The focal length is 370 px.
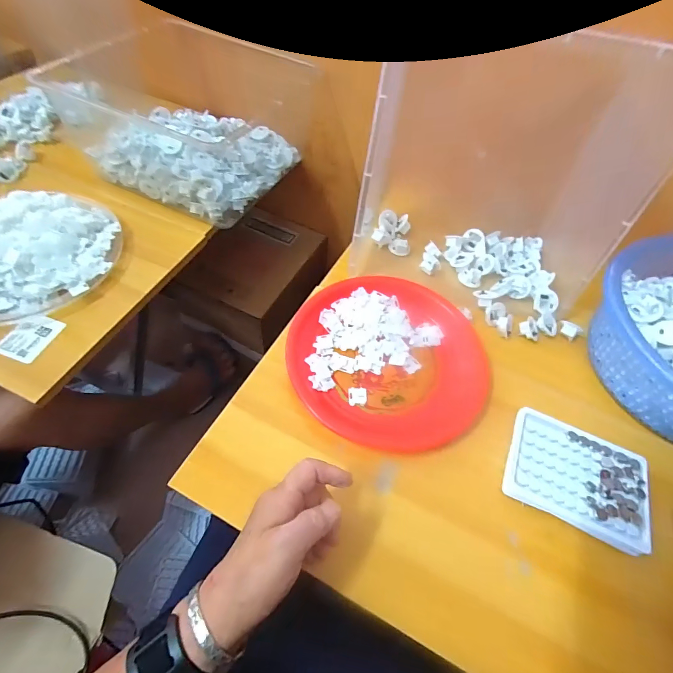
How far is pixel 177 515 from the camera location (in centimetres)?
76.8

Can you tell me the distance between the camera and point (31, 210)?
498mm

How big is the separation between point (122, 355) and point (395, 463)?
31.36 inches

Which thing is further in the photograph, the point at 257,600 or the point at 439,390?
the point at 439,390

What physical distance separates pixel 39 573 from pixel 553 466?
665mm

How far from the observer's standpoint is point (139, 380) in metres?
0.862

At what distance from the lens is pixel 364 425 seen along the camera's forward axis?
1.344 ft

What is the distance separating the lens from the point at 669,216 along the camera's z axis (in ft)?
1.704

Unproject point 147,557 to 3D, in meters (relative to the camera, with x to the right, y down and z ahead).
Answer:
(-0.356, 0.415, 0.704)

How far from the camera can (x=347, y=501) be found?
0.366 m

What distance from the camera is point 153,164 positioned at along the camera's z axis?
55.7 cm

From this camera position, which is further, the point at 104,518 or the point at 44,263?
the point at 104,518

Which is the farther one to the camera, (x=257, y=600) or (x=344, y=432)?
(x=344, y=432)

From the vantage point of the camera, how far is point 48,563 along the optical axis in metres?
0.515

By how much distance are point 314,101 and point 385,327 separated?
446 millimetres

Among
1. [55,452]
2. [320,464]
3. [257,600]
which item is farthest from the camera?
[55,452]

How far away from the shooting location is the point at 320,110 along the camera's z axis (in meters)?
0.662

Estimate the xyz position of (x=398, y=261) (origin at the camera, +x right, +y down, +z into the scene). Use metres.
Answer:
(0.093, -0.112, 0.558)

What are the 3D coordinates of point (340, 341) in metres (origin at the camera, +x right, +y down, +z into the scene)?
(0.005, 0.007, 0.463)

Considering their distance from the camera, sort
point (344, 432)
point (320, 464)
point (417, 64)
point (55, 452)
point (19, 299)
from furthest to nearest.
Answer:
point (55, 452) > point (417, 64) > point (19, 299) > point (344, 432) > point (320, 464)

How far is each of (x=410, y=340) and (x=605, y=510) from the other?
0.256 metres

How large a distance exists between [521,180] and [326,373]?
41.7cm

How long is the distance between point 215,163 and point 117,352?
0.559 metres
